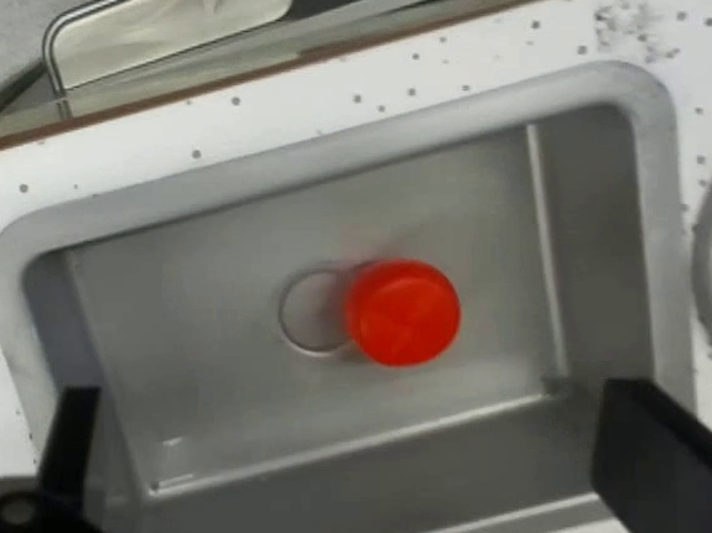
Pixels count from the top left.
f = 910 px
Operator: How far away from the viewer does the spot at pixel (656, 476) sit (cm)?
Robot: 14.6cm
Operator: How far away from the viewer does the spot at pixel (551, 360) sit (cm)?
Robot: 42.8cm
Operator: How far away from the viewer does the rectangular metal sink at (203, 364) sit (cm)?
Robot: 41.1cm
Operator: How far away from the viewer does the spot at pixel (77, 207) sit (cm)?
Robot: 31.7cm
